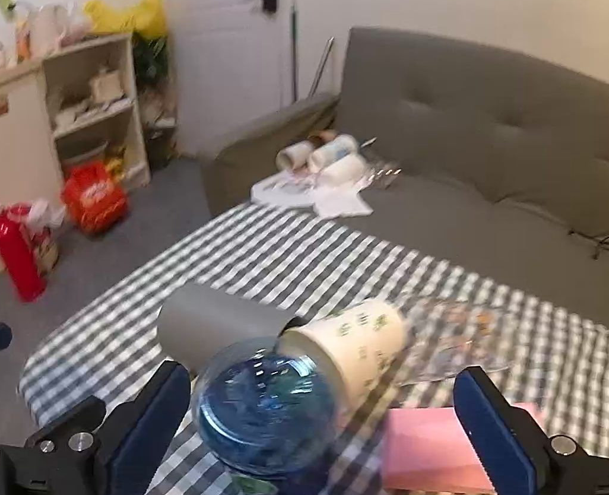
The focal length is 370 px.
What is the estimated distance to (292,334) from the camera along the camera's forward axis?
242mm

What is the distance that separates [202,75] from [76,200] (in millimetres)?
889

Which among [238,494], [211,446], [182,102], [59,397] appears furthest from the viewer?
[182,102]

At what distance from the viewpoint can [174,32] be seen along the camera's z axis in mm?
1666

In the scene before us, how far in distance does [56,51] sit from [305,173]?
1265mm

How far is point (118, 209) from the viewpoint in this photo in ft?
4.780

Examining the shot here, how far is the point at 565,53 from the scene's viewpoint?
760 millimetres

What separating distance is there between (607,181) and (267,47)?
1360 mm

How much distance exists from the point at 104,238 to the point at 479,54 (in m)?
1.559

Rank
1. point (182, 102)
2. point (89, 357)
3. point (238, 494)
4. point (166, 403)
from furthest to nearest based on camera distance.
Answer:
point (182, 102) → point (89, 357) → point (238, 494) → point (166, 403)

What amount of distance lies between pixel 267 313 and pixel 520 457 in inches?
8.08

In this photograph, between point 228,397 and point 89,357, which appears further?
point 89,357

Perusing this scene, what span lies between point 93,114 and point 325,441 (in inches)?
71.49

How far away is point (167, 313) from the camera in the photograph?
0.261m

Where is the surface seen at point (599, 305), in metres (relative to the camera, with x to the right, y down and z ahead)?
(0.644, 0.119, 0.602)

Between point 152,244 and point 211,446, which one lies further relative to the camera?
point 152,244

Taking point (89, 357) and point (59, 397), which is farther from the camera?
point (89, 357)

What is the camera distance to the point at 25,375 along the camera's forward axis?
26.6 cm

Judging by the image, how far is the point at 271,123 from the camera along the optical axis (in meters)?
1.054

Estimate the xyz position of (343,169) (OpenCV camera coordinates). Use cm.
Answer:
(11.0, -22.1, 101.8)

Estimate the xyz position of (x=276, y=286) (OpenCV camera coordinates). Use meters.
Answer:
(-0.029, 0.041, 0.376)

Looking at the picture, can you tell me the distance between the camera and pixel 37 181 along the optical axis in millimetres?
1241

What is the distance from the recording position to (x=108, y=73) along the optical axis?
1486 mm
